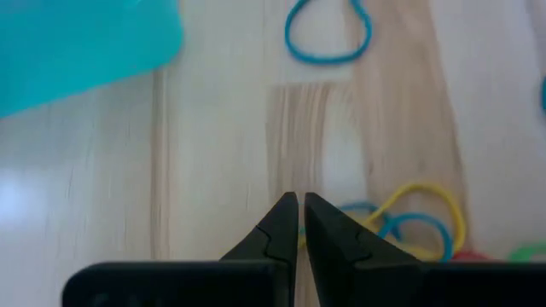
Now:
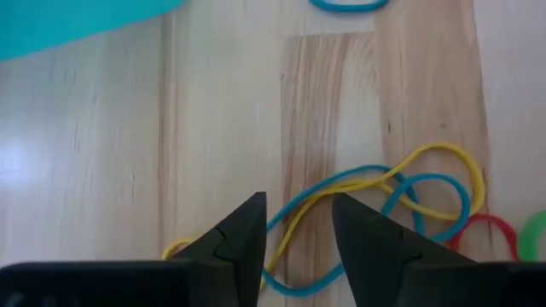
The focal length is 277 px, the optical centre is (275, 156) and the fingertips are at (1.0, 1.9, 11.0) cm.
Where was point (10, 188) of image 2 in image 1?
[7, 229]
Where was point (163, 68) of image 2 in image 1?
[155, 118]
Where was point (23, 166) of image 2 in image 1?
[20, 211]
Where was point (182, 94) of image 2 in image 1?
[173, 140]
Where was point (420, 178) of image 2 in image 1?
[404, 218]
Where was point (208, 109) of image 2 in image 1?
[198, 154]
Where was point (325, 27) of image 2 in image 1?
[306, 77]
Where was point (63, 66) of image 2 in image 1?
[60, 118]
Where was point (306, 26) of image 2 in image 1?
[289, 76]
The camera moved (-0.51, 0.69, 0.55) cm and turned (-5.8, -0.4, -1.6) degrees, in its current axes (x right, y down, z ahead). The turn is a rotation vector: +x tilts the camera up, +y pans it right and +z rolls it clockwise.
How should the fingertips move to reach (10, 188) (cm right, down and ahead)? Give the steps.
Match in image 1: (7, 229)
Lens distortion: small
Without the rotation = (7, 229) rotated by (5.8, 0.4, 1.6) degrees = (14, 192)
Shift in x = 14 - 10 = 4 px, too small to triangulate
Estimated depth ≈ 13.2 cm
Right of the camera ≈ -12.8 cm
Down from the camera ≈ 1.5 cm
From the fingertips = (right, down, depth) - fingertips = (-12.8, 1.5, 13.2) - (1.0, 1.9, 11.0) = (-13.8, -0.4, 2.2) cm
Between the fingers? no
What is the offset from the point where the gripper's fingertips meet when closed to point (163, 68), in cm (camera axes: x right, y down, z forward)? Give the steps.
Match in image 1: (155, 118)
Lens distortion: small
Without the rotation = (155, 118) rotated by (5.8, 0.4, 1.6) degrees = (156, 86)
Shift in y = 86 - 68 = 18 px
Pixels from centre = 86 - 156 = -70 px
Depth = (focal length · move down - pixels from centre · move ahead) / shift = (277 · 0.69 - (-70) · 0.55) / 18 = (191.13 - (-38.5)) / 18 = 229.63 / 18 = 12.8 cm
Right of the camera = (x - centre x) · depth / focal length = (163 - 275) · 12.8 / 277 = -5.2 cm
Down from the camera = (y - centre y) · depth / focal length = (68 - 156) · 12.8 / 277 = -4.1 cm
From the fingertips = (right, down, depth) - fingertips = (-5.2, -4.1, 12.8) - (1.0, 1.9, 11.0) = (-6.2, -6.0, 1.8) cm
Between the fingers? no
